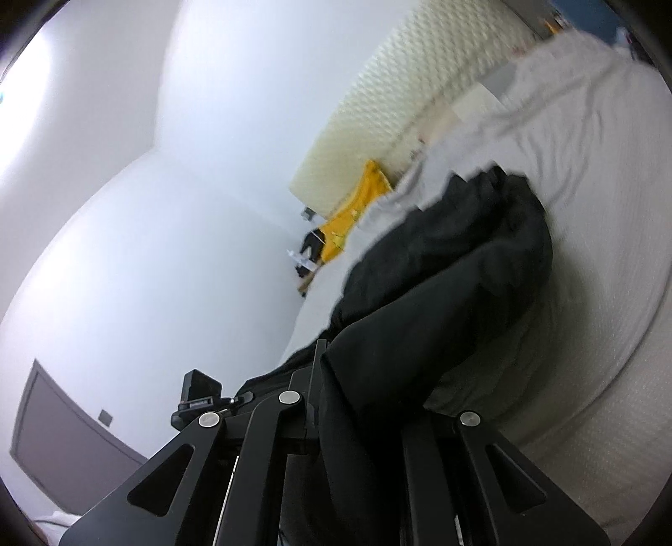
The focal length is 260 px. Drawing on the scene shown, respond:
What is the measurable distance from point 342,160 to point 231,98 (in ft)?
2.930

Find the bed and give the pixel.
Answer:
(588, 177)

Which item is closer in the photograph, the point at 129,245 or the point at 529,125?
the point at 529,125

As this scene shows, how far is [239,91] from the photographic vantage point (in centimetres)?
123.1

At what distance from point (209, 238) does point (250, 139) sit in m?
0.773

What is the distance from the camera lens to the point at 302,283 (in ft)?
6.153

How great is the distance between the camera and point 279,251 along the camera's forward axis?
1.990m

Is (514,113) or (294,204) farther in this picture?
(294,204)

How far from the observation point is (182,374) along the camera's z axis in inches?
49.29

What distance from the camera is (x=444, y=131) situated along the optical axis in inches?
30.81

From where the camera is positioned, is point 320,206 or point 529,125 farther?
point 320,206

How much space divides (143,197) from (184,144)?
0.558m

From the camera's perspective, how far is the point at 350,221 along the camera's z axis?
136.9cm

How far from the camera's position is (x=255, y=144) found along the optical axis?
1.526 metres

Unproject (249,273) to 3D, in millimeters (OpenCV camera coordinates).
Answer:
(-609, -48, 1782)

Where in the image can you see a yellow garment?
(353, 214)

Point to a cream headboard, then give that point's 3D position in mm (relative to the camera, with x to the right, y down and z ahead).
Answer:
(378, 117), at (220, -816, 1091)

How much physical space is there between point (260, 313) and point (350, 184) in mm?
1027

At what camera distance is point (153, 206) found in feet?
5.131

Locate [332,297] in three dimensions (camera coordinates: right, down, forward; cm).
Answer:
(-0.9, 6.7, 102.0)
